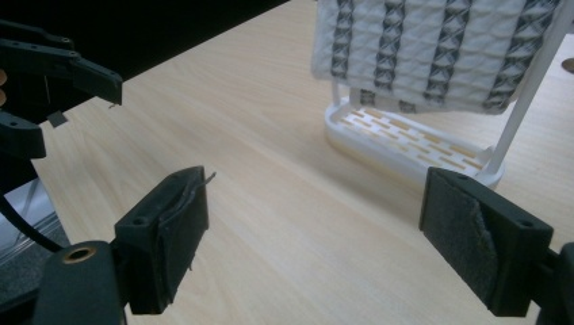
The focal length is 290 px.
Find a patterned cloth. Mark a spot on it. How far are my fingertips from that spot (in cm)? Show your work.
Where the fingertips would meet: pixel (309, 185), depth ≈ 11.2 cm
Patterned cloth: pixel (425, 56), depth ≈ 18.1 cm
Forward = object depth - fingertip depth = 18.1 - 11.2 = 6.9 cm
Right of the fingertips ≈ 7.8 cm
Down from the fingertips ≈ -7.5 cm
Total distance = sqrt(forward^2 + right^2 + down^2) = sqrt(6.9^2 + 7.8^2 + (-7.5)^2) = 12.8 cm
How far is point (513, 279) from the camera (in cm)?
6.6
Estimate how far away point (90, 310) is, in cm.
4.7
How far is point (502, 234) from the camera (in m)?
0.067
